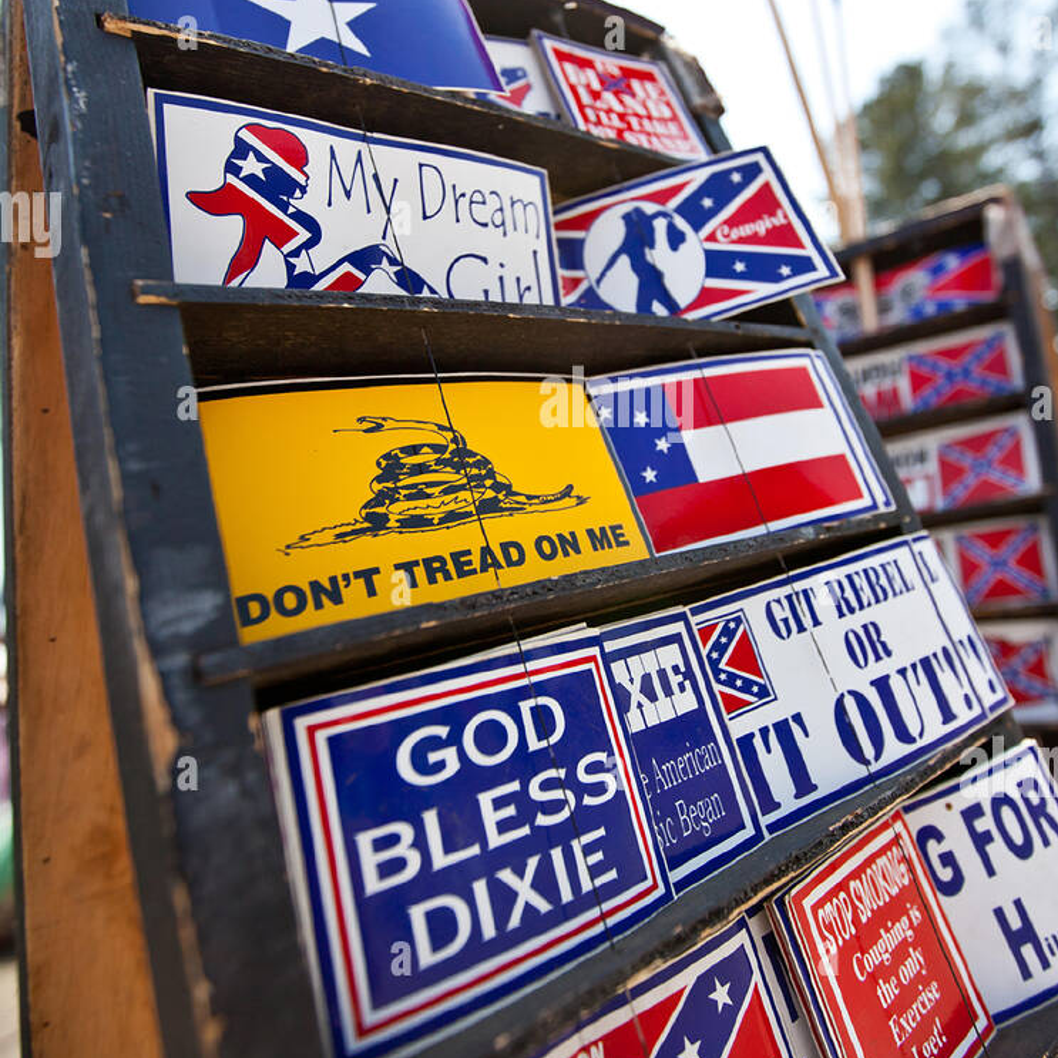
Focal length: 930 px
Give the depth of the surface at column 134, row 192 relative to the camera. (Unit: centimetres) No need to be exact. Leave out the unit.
29
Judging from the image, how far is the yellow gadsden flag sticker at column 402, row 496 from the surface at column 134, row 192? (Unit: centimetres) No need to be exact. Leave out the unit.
13
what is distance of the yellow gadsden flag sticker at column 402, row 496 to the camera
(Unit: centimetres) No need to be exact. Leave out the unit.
33
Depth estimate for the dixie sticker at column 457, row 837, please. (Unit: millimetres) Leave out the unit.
285
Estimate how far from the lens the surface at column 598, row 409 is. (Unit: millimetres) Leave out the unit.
402
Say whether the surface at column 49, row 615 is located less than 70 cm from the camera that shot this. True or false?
True.
